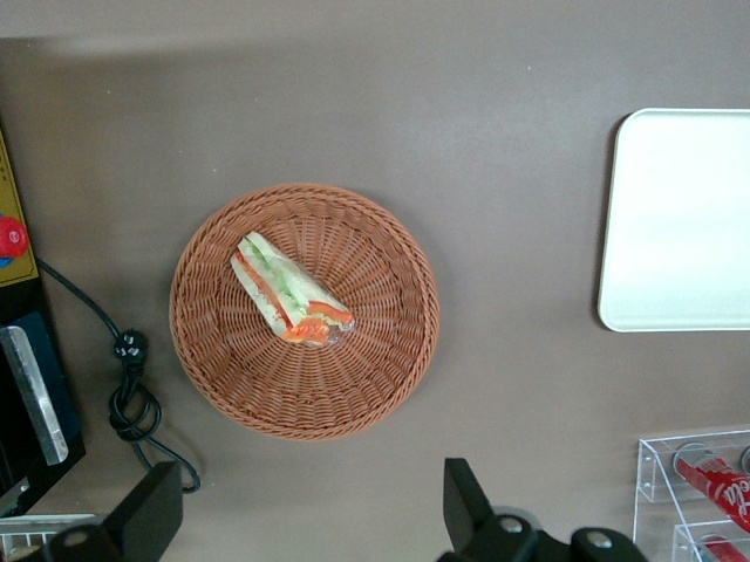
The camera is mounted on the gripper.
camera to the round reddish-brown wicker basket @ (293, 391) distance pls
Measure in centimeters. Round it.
56
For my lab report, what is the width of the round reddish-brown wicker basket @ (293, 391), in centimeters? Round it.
29
